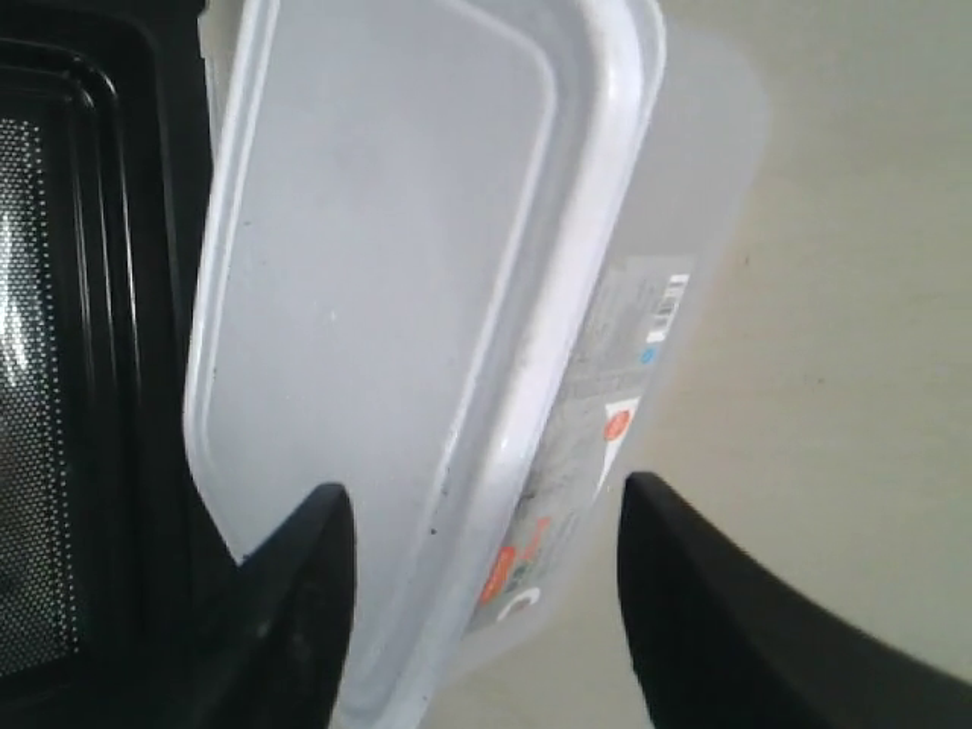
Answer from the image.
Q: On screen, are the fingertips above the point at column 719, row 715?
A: yes
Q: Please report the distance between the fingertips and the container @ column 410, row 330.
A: about 5.9 centimeters
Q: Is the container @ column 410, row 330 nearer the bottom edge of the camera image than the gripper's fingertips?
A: no
